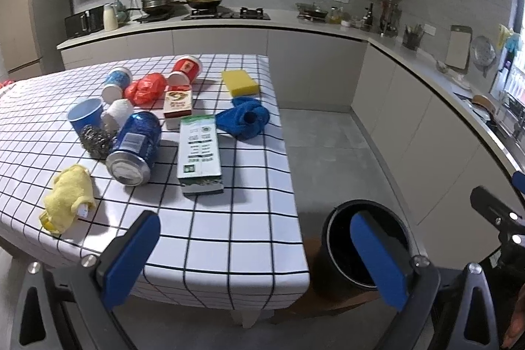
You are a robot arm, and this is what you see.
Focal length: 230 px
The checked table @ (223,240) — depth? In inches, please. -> About 9.0 in from the camera.
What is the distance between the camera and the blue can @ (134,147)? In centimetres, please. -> The depth is 25.0 cm.
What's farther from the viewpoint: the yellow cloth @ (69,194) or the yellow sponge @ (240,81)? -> The yellow sponge is further away.
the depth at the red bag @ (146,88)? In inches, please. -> 16.1 in.
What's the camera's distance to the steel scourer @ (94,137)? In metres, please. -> 0.291 m.
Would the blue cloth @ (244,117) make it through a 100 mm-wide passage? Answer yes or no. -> Yes.
